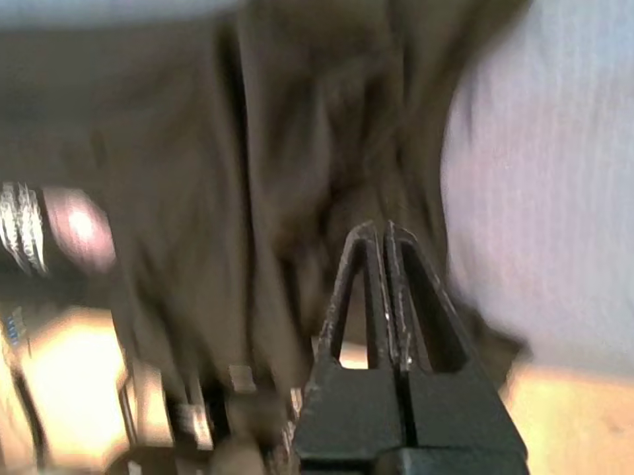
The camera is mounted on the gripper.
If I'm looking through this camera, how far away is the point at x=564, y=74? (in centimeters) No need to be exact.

It's roughly 17 cm from the lens.

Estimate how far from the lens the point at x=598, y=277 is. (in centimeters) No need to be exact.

Roughly 19 cm from the viewpoint.

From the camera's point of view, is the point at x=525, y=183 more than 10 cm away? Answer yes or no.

Yes

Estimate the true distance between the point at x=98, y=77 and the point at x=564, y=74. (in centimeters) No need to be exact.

Looks like 23 cm.

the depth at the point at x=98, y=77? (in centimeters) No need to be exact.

Close to 24 cm.

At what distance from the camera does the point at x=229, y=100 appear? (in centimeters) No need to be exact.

22 cm from the camera.

